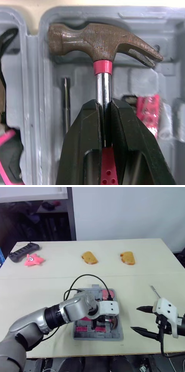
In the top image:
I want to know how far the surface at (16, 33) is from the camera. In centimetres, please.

10.7 cm or so.

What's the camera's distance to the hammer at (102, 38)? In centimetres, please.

The hammer at (102, 38) sits about 9.6 cm away.

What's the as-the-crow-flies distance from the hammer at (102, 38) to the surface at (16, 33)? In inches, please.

About 2.5 in.

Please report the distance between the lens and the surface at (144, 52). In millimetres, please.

Looks like 100 mm.

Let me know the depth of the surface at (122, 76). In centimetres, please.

Approximately 10.8 cm.

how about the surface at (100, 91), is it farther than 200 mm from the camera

no

